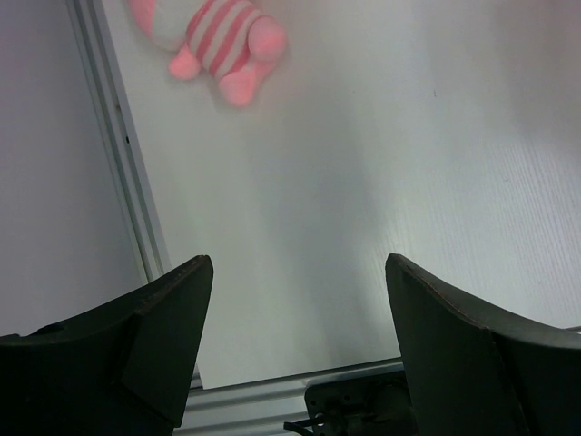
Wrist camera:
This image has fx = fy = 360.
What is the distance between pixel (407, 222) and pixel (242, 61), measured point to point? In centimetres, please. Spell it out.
Twenty-four centimetres.
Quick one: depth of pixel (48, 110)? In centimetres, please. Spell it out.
Forty-two centimetres.
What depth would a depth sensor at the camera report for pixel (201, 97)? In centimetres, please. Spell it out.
Forty-two centimetres.
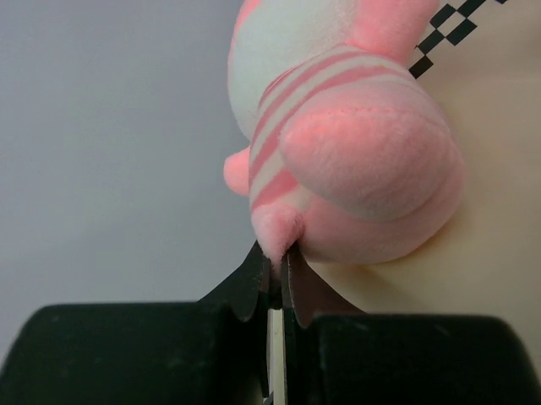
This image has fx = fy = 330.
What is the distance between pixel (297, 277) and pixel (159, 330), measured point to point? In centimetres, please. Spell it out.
Seven centimetres.
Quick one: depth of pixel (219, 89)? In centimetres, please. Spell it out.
Forty centimetres.
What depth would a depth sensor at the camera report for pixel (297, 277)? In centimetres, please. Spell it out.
Ten centimetres.
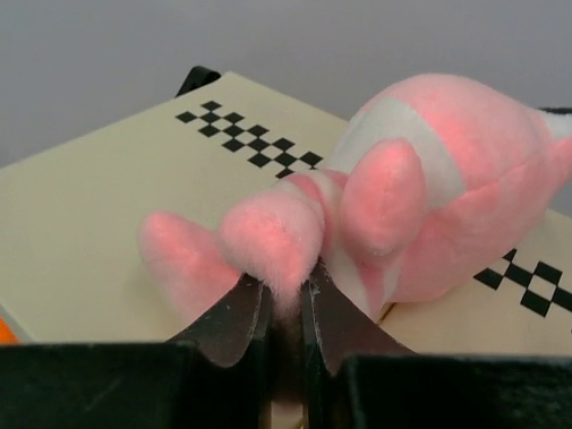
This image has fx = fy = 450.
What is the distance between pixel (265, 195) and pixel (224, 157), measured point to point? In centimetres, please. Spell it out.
Eighteen centimetres.
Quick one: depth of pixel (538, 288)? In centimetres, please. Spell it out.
Twenty-two centimetres.
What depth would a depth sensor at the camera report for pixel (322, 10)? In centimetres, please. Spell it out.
Forty-seven centimetres.
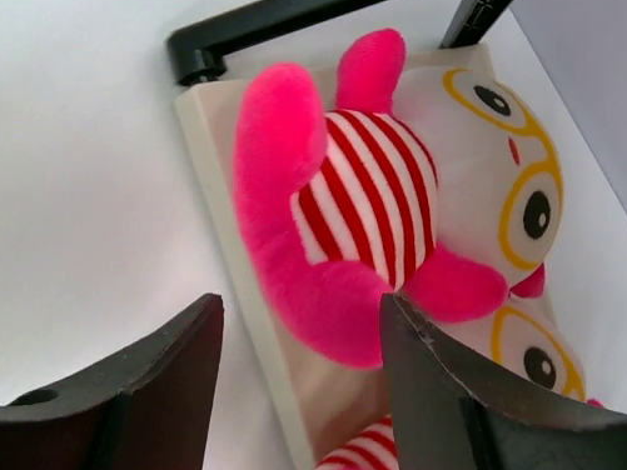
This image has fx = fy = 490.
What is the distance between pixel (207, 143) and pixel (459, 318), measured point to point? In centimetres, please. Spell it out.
Fourteen centimetres.
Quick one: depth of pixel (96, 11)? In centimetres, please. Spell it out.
Twenty-two centimetres.
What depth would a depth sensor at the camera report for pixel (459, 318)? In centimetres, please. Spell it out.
Twenty-two centimetres.
